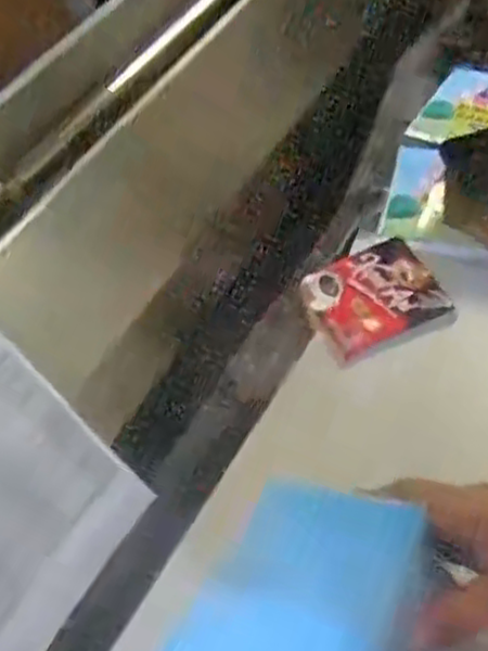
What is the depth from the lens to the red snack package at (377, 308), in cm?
58.0
